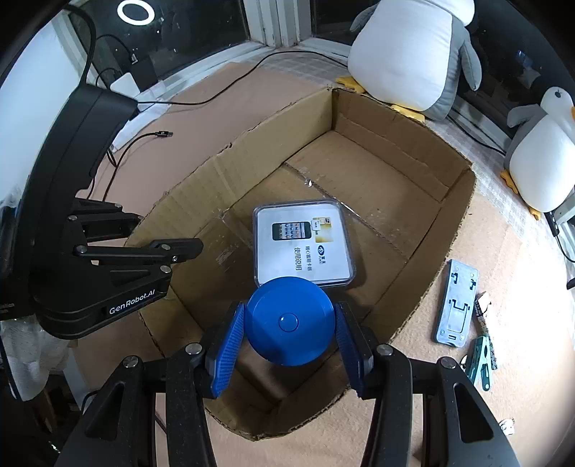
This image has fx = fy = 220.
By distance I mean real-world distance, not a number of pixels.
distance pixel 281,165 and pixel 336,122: 0.087 metres
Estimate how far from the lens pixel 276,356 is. 0.107 metres
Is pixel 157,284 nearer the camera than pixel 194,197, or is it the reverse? pixel 157,284
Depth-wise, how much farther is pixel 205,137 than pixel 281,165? 0.037 metres
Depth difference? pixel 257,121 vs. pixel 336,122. 0.037 metres
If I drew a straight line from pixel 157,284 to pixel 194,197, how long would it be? 0.085 metres
